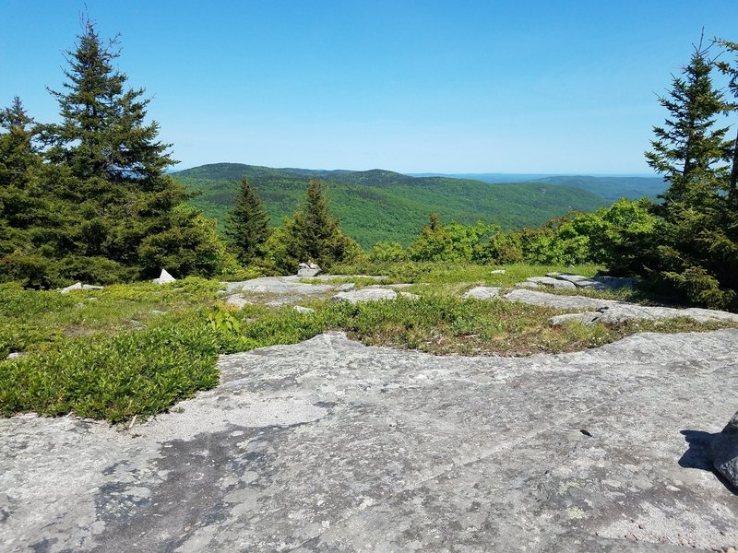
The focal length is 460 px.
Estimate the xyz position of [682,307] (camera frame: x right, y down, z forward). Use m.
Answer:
(9.37, 0.92, 13.68)

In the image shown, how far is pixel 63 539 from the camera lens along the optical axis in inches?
152

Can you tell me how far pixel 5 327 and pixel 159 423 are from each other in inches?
255

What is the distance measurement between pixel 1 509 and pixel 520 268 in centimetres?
2880

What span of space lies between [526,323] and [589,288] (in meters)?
8.66

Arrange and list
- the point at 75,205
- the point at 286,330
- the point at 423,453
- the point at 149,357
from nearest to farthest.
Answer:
the point at 423,453 → the point at 149,357 → the point at 286,330 → the point at 75,205

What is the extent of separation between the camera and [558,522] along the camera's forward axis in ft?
13.3

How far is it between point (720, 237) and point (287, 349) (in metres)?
13.2

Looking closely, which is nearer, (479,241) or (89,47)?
(89,47)

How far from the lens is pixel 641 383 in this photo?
23.1 feet

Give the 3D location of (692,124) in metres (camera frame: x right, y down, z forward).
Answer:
(16.55, -7.77, 23.41)

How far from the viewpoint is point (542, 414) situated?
6156mm

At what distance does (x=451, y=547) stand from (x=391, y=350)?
546 centimetres

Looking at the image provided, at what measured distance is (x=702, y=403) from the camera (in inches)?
248

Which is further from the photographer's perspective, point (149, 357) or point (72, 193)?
point (72, 193)

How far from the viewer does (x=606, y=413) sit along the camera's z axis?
6066mm

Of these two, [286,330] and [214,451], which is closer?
[214,451]

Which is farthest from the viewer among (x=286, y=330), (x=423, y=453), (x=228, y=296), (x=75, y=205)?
(x=75, y=205)

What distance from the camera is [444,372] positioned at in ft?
25.7

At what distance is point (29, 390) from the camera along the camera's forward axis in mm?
6195

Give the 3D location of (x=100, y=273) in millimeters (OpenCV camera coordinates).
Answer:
(-15625, -188, 26578)

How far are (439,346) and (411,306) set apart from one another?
2589mm

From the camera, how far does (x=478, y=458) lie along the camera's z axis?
516 centimetres
